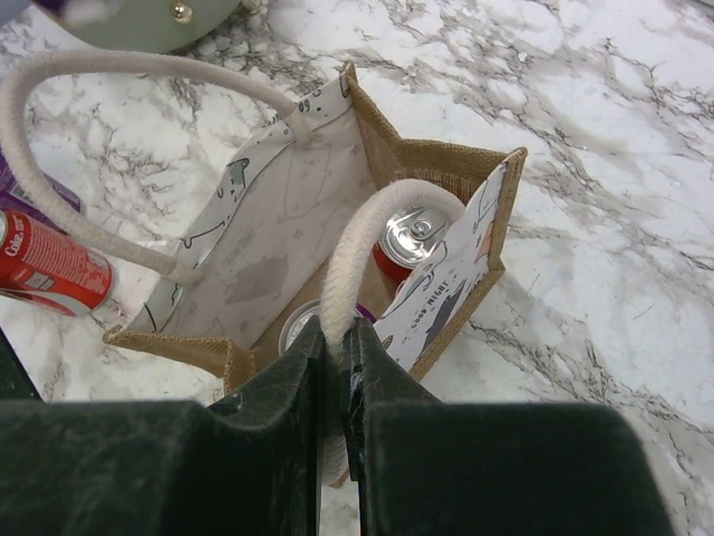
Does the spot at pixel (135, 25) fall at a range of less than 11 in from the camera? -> nope
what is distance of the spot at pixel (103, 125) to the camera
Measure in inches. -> 19.8 in or so.
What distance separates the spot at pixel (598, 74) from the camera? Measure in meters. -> Roughly 0.420 m.
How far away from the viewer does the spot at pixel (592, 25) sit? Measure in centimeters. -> The camera is 44.2 cm from the spot at pixel (592, 25).
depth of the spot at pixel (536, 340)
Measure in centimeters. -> Around 34.3 cm.
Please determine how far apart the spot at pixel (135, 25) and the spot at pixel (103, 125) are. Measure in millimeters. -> ~119 mm
